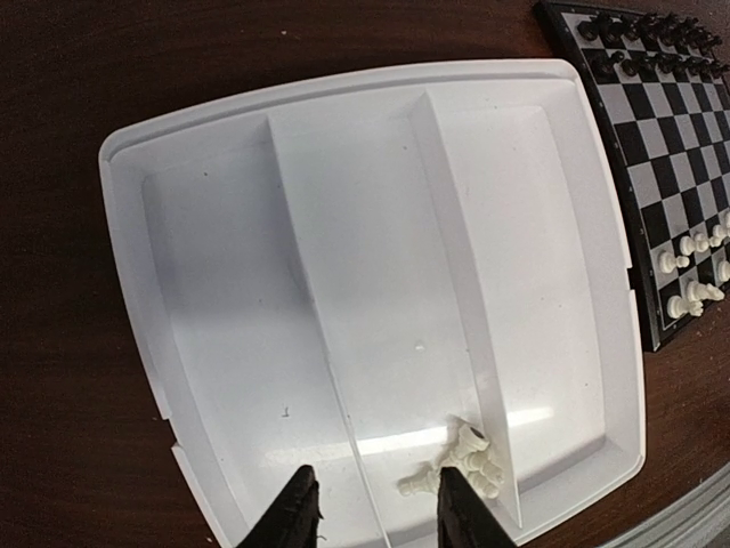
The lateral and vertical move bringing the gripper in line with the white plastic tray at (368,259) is 0.6 centimetres left and 1.5 centimetres up.
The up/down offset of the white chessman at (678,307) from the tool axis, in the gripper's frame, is 2.4 centimetres down.
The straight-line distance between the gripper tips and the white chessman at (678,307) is 27.0 centimetres.
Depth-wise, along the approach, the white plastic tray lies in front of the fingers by 12.9 centimetres.
